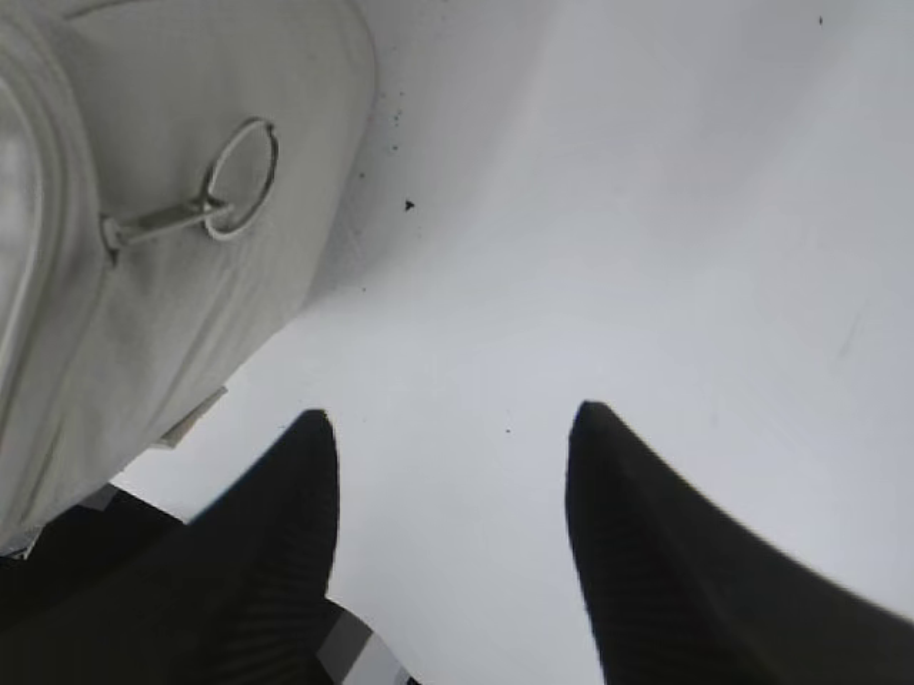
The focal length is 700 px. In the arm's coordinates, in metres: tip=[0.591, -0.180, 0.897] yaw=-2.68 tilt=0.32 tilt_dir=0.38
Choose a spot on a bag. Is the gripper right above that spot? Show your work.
Bag: at (207, 120)
Where the gripper would land: (556, 270)
Gap right in the picture ≈ -0.066 m
Gap up in the picture ≈ 0.051 m
Picture right, in the arm's axes = (cos(yaw), sin(yaw)) = (cos(-2.68), sin(-2.68)) = (-0.895, -0.445)
Picture up, in the arm's axes = (-sin(yaw), cos(yaw)) = (0.445, -0.895)
Move = gap right * picture right + gap up * picture up = -0.066 * (-0.895, -0.445) + 0.051 * (0.445, -0.895) = (0.082, -0.016) m
New position = tip + move = (0.591, -0.180) + (0.082, -0.016) = (0.673, -0.196) m
Length of the move = sqrt(0.082^2 + (-0.016)^2) = 0.084 m
Lined up (within 0.02 m)? 0.084 >= 0.02, so no
